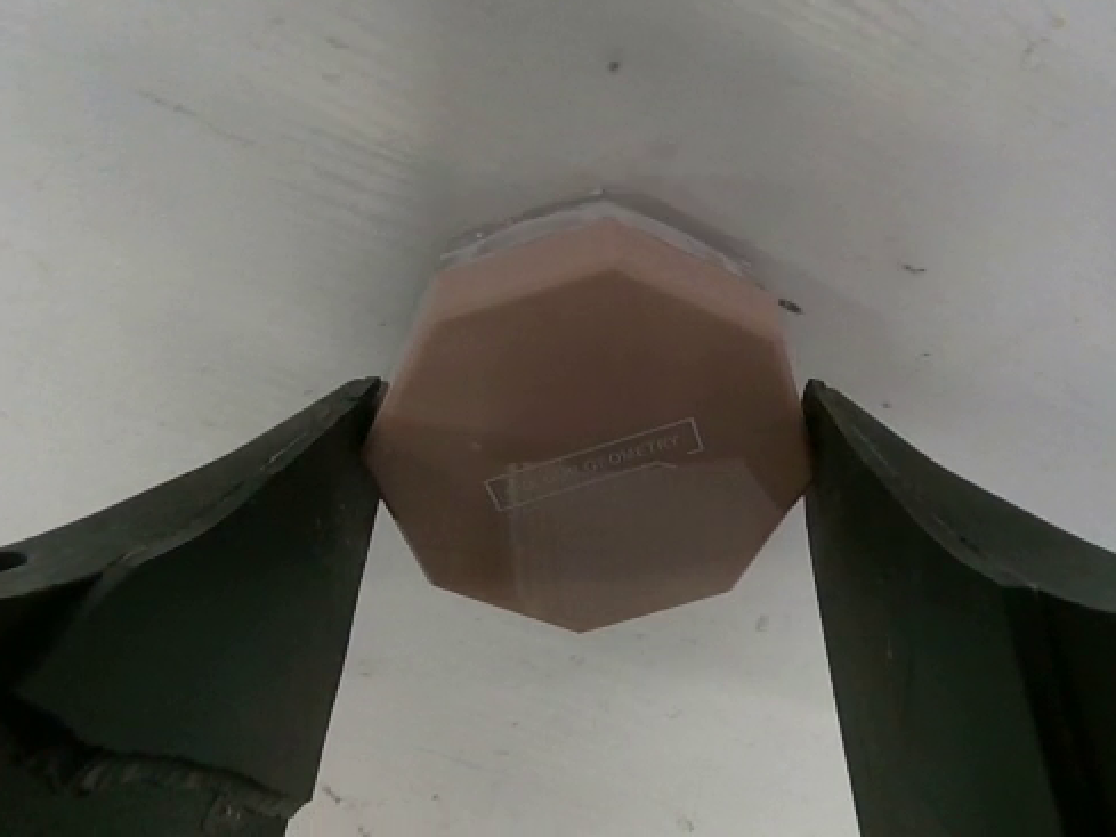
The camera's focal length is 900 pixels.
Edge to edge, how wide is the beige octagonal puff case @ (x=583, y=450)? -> Maybe 6.1 cm.
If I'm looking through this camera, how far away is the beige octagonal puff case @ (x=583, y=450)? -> It's 12.8 cm away.
